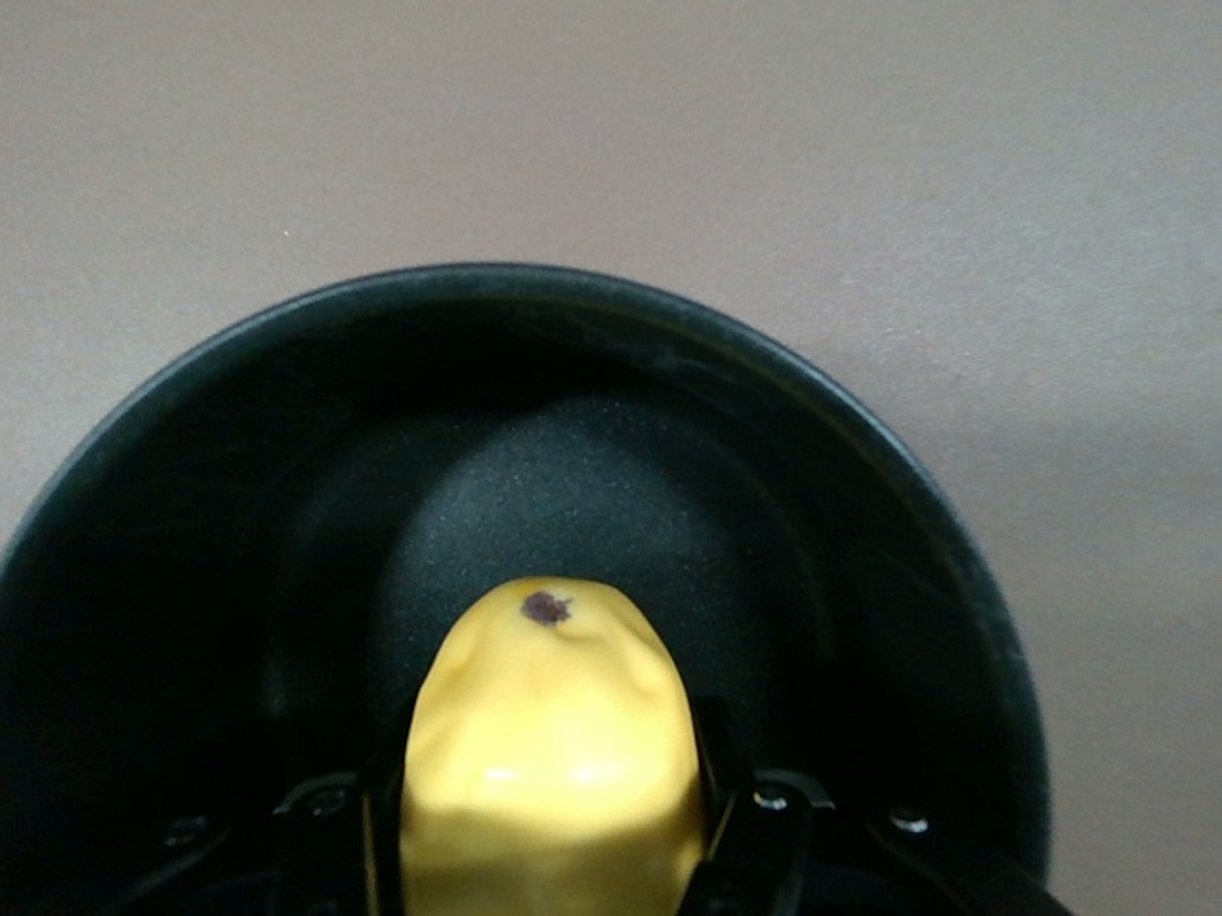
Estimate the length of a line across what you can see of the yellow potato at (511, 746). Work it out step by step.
Physical span ≈ 4.6 cm
Opposite edges: (407, 746), (695, 746)
Apparent span = 695 − 407 = 288 px
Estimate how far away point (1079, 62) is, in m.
0.192
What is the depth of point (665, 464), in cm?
19.4
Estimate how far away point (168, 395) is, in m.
0.113
